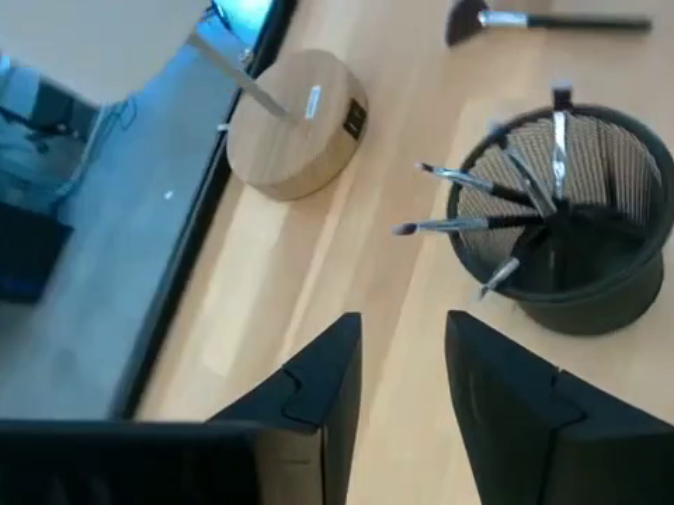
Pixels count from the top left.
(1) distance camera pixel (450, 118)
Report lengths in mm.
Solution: 349mm
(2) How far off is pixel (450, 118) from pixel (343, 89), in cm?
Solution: 9.3cm
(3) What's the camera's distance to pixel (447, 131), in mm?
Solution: 346mm
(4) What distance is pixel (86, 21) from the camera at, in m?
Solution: 0.240m
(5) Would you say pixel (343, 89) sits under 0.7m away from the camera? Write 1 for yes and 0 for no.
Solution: 1
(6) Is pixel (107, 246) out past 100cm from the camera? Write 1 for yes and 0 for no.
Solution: 1
